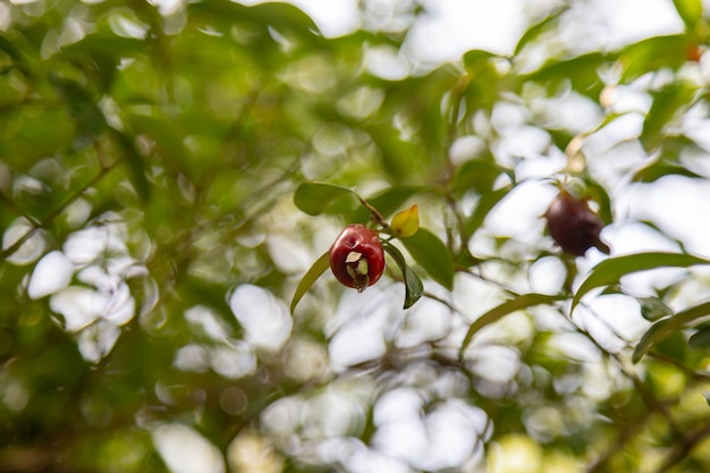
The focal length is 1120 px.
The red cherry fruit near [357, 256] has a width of 0.016 m.
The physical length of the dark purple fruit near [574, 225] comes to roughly 0.025 m.
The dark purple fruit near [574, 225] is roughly 0.017 m across.
